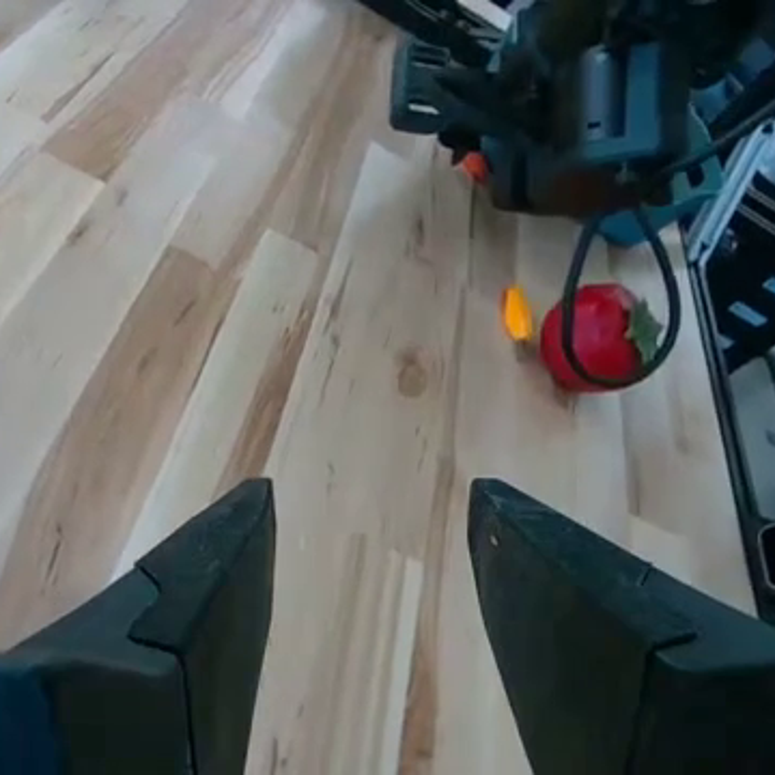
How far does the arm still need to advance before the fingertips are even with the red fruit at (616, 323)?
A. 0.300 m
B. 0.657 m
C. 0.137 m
A
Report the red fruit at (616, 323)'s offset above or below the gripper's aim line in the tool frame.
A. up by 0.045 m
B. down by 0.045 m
B
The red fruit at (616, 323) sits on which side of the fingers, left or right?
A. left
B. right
B
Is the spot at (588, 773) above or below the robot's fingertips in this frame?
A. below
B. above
A
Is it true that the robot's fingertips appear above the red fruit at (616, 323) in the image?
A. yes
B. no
B
